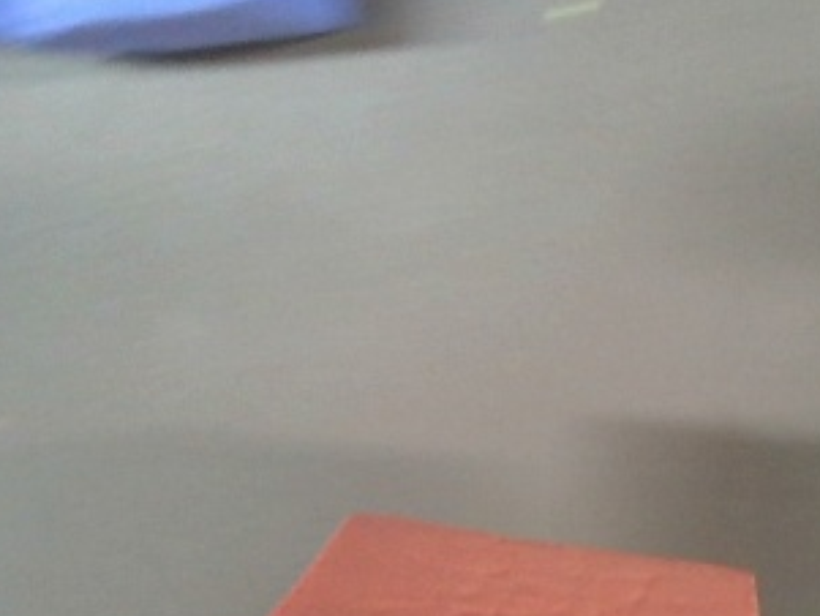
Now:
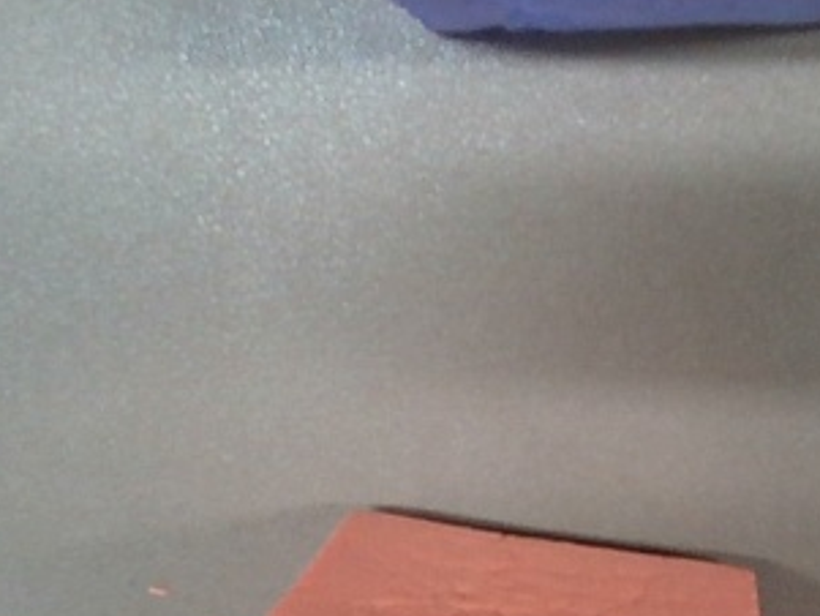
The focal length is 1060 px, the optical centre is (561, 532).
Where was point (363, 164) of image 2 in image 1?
[66, 139]
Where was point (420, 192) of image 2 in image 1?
[102, 153]
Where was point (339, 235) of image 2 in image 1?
[59, 184]
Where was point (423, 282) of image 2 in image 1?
[114, 210]
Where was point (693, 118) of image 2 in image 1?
[253, 94]
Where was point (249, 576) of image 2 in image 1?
[42, 408]
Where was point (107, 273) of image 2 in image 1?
out of view
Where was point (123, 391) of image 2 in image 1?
out of view
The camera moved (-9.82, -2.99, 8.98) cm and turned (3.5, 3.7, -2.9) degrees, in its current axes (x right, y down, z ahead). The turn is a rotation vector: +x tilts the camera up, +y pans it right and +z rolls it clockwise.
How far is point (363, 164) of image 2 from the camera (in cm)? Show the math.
Same point in image 1: (66, 139)
Lens distortion: small
Without the rotation = (66, 139) rotated by (-3.5, -3.7, 2.9) degrees = (11, 174)
Parallax in x = 11 − 363 = -352 px
Pixels from centre = 11 − 561 = -550 px
Depth = (focal length × move right − pixels from centre × move ahead) / parallax = (1060 × (-9.82) − (-550) × 8.98) / (-352) = (-10409.2 − (-4939)) / (-352) = -5470.2 / (-352) = 15.5 cm
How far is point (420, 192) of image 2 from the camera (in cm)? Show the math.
Same point in image 1: (102, 153)
Lens distortion: small
Without the rotation = (102, 153) rotated by (-3.5, -3.7, 2.9) degrees = (47, 190)
Parallax in x = 47 − 420 = -373 px
Pixels from centre = 47 − 561 = -514 px
Depth = (focal length × move right − pixels from centre × move ahead) / parallax = (1060 × (-9.82) − (-514) × 8.98) / (-373) = (-10409.2 − (-4615.72)) / (-373) = -5793.48 / (-373) = 15.5 cm
